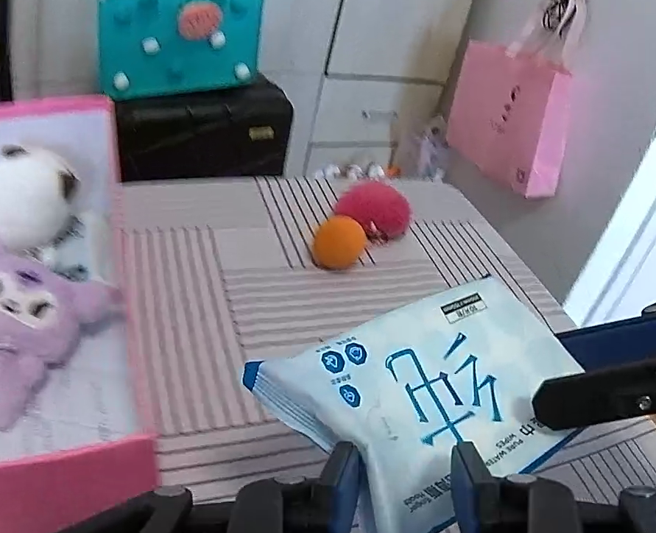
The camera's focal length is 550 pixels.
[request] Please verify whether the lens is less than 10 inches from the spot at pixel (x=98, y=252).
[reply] No.
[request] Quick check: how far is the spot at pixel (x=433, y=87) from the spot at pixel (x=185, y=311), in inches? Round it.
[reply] 47
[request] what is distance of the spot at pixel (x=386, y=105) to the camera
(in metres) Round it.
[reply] 1.38
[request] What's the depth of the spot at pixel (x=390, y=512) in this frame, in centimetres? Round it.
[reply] 15
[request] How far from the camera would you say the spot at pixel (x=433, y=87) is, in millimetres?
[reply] 1389
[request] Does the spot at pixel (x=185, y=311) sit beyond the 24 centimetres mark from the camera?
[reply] Yes.
